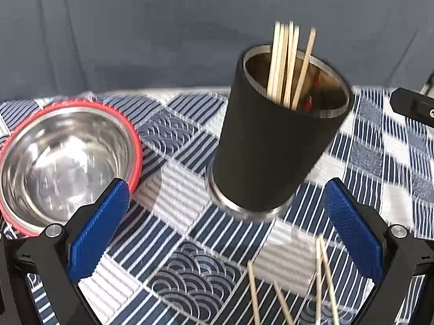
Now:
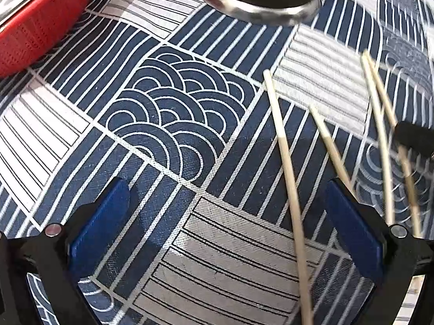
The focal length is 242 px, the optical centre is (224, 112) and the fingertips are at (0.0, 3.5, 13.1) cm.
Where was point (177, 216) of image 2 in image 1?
out of view
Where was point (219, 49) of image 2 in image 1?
[220, 244]
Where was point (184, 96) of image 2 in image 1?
[199, 277]
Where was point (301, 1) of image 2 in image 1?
[278, 204]
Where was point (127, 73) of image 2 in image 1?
[162, 257]
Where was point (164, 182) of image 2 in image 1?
[189, 322]
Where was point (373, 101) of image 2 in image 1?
[317, 273]
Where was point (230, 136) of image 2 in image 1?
[226, 299]
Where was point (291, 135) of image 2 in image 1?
[260, 298]
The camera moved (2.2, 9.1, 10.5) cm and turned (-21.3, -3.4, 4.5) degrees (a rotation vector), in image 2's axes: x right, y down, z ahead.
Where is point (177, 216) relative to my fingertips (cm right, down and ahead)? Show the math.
Same point in image 1: out of view, so can't triangulate
Estimated depth ≈ 11.1 cm
Right of the camera ≈ -2.4 cm
Down from the camera ≈ 5.2 cm
From the fingertips = (right, down, depth) - fingertips = (-2.4, 5.2, 11.1) - (0.0, 3.5, 13.1) = (-2.4, 1.7, -2.0) cm
Between the fingers? maybe
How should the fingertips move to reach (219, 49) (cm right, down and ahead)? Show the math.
Same point in image 1: (220, 244)
Lens distortion: too large to triangulate
Estimated depth ≈ 16.1 cm
Right of the camera = (x - centre x) · depth / focal length = (219 - 224) · 16.1 / 242 = -0.3 cm
Down from the camera = (y - centre y) · depth / focal length = (49 - 112) · 16.1 / 242 = -4.2 cm
From the fingertips = (right, down, depth) - fingertips = (-0.3, -4.2, 16.1) - (0.0, 3.5, 13.1) = (-0.3, -7.7, 3.0) cm
Between the fingers? no
